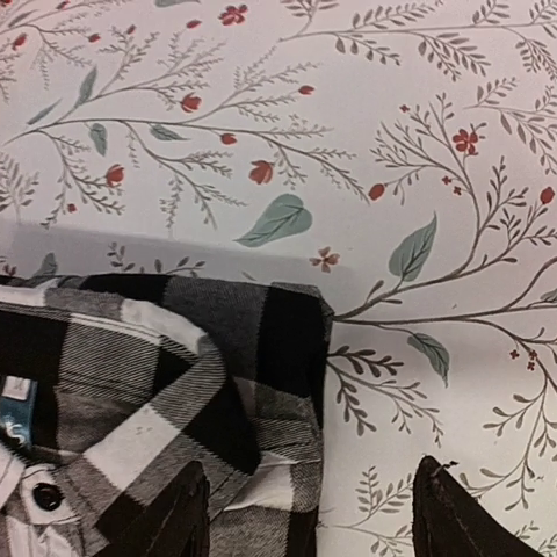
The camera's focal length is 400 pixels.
Operator: Which side of the image, right or left, is nearer to the black button at (x=45, y=493)?
Robot: left
Operator: To push the black button at (x=45, y=493) off the nearer of the photo's left and right edges, which side of it do I poke, right or left?
Robot: right
Operator: With x increasing rightward, is the step dx from the checked cloth at (x=165, y=374) to the image centre positive?
Robot: yes
Operator: Counting pixel rows from the top of the image, which of the white size tag at (x=15, y=389) or the black button at (x=45, y=493) has the higher row index?
Robot: the black button
